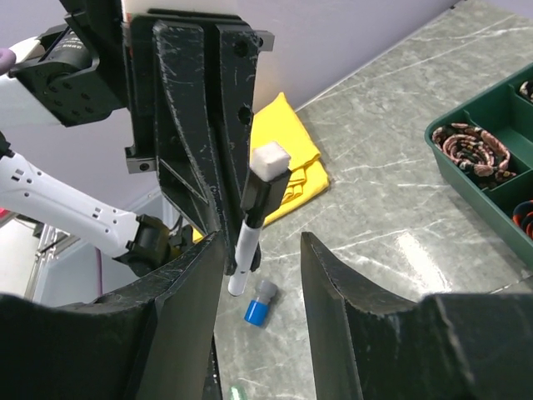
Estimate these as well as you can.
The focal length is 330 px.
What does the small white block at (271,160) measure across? 13 millimetres
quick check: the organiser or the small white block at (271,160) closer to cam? the small white block
